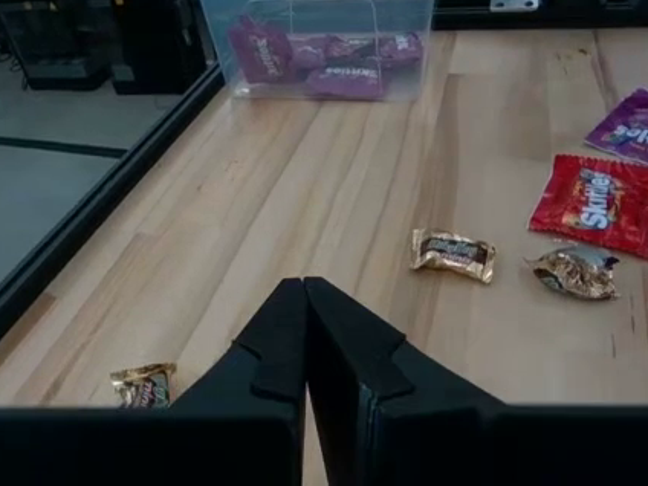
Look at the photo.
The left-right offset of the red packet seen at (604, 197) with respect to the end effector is 23 cm to the right.
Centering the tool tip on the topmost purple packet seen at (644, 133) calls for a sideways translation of 30 cm to the right.
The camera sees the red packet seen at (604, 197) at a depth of 33 cm.
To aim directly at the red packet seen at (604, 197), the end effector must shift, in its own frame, down.
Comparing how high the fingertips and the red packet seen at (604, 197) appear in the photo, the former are lower.
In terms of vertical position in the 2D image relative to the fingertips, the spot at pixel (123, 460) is further down.
